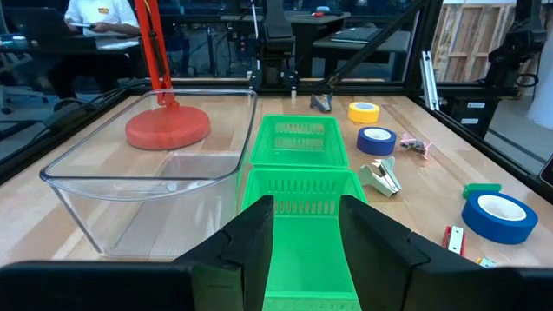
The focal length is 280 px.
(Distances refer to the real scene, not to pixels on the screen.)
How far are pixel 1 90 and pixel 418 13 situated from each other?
4.467 metres

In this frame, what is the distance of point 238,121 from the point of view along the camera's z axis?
587mm

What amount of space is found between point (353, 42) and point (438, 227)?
101.5 centimetres

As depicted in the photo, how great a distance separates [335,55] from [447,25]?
318.8 cm

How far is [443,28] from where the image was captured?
3470 millimetres

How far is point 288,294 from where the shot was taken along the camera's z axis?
18.6cm

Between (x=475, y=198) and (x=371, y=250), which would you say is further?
(x=475, y=198)

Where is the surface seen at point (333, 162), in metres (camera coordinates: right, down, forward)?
(0.078, 0.010, 0.384)

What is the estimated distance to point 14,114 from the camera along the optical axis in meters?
3.279

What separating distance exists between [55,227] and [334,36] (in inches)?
49.44

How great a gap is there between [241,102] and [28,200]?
1.477 ft

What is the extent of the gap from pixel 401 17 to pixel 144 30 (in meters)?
0.572

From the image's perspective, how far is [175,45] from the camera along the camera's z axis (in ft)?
11.292

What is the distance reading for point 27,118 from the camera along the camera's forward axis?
3.183 meters

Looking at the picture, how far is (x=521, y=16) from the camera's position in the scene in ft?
2.249

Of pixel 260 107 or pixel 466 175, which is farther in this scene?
pixel 260 107

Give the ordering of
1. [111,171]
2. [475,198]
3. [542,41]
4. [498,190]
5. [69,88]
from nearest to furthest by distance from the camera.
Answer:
[475,198] → [498,190] → [111,171] → [542,41] → [69,88]

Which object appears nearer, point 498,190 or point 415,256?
point 415,256

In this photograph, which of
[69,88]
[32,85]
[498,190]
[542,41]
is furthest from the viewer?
[32,85]

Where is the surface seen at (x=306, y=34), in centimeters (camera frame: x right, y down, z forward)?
(12.3, -50.2, 116.6)

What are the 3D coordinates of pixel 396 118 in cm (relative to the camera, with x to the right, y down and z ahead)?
(26.3, -8.1, 61.4)

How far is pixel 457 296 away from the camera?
4.4 centimetres

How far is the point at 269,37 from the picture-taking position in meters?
0.641
